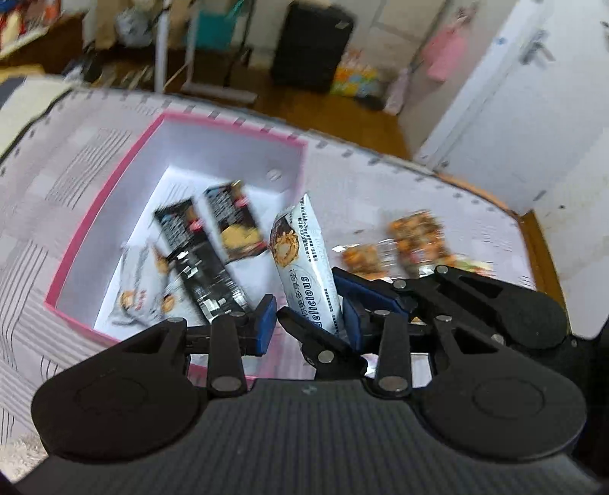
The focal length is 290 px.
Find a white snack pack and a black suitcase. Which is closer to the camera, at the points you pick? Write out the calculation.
White snack pack: pixel (297, 241), depth ≈ 15.8 cm
Black suitcase: pixel (316, 35), depth ≈ 120.6 cm
Depths: 15.8 < 120.6
Answer: white snack pack
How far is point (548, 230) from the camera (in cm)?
133.7
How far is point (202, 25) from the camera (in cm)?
100.7
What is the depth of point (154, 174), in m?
0.354
